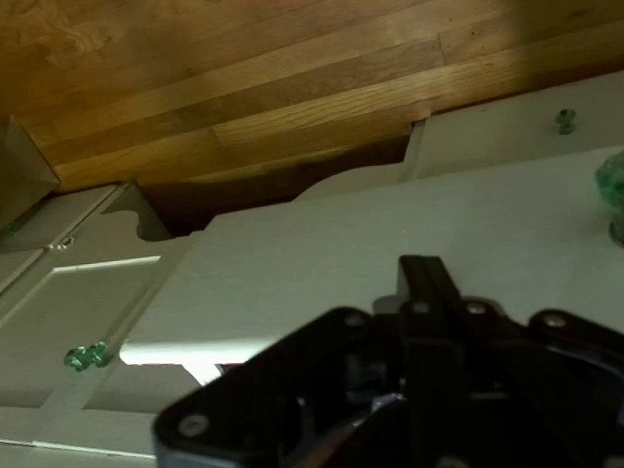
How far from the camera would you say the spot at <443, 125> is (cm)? 83
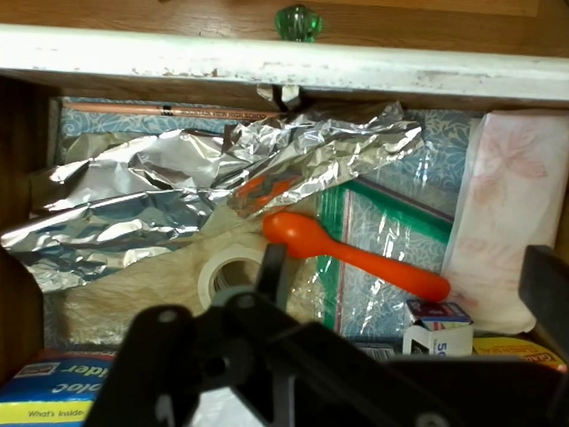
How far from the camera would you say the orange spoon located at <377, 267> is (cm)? 34
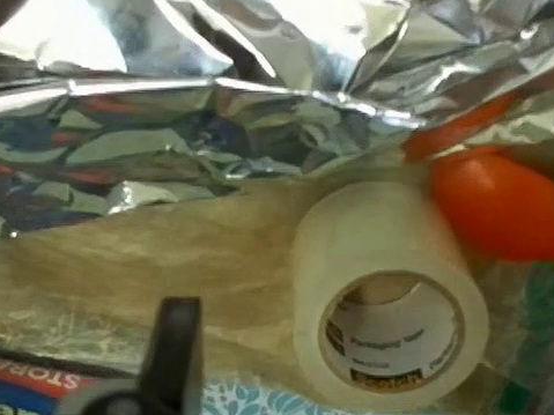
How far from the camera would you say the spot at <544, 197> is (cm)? 27
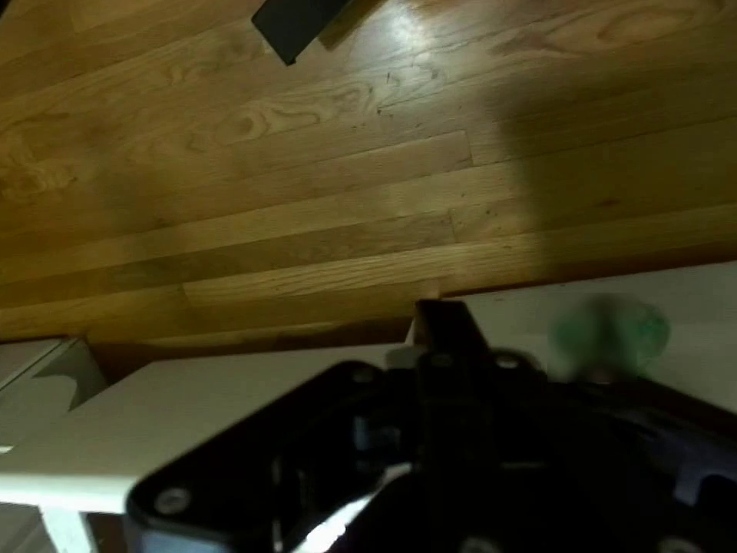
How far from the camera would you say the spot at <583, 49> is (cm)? 73
